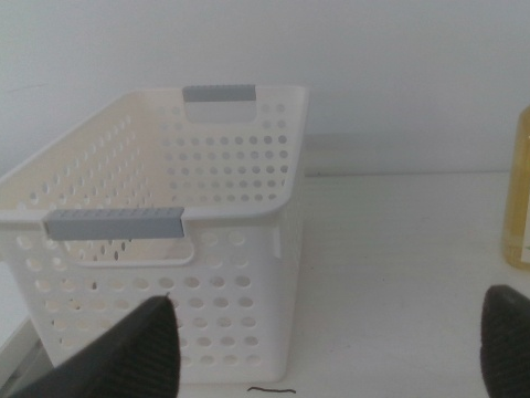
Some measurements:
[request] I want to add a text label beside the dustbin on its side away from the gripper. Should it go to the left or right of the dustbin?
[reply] left
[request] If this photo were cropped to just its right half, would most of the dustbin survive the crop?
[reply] no
